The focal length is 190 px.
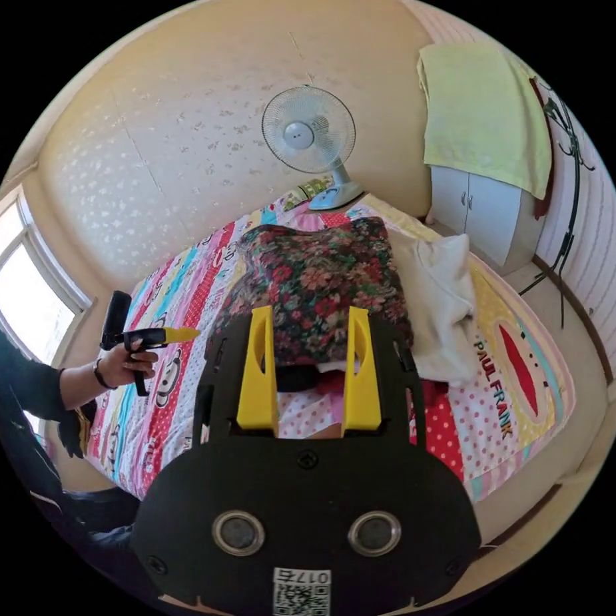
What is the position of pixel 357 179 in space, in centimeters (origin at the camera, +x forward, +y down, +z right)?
(102.8, -84.2, 32.5)

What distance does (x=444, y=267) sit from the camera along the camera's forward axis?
227 millimetres

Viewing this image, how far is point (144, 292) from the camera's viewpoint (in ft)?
3.566

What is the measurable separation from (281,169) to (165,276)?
1.078 metres

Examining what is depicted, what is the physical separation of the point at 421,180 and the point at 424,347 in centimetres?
145.2

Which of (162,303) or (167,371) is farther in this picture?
(162,303)

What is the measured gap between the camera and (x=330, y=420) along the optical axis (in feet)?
0.746

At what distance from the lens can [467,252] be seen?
0.728 feet

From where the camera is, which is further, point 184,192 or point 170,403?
point 184,192

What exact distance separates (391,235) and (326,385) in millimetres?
294

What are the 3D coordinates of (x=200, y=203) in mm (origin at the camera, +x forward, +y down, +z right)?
(1079, -752, -762)

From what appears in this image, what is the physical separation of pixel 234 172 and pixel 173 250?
0.788 m

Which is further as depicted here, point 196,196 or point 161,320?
point 196,196

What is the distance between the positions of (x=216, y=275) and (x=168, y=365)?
0.426 metres

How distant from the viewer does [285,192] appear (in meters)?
1.145

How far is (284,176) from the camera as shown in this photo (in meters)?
1.071

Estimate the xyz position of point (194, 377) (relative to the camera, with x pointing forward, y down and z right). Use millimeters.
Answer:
(416, 182, -300)

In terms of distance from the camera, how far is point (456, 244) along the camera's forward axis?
241 mm

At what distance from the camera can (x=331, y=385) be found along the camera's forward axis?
0.834ft

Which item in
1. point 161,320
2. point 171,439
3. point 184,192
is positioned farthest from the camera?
point 184,192

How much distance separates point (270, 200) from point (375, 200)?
2.555 ft

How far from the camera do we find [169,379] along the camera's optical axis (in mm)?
445

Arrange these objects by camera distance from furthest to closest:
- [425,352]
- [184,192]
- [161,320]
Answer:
[184,192]
[161,320]
[425,352]
